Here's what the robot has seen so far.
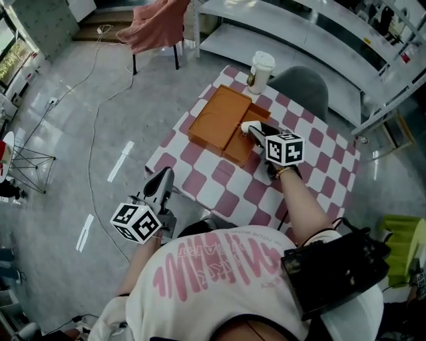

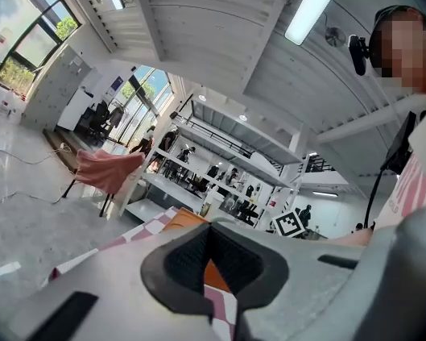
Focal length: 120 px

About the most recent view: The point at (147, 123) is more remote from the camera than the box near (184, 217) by 5.66 metres.
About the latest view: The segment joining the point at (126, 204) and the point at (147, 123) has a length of 6.24 metres.
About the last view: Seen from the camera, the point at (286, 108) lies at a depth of 2.05 metres.
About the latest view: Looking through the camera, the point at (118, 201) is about 1.62 metres away.
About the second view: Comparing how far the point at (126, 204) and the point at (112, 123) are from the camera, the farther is the point at (112, 123).
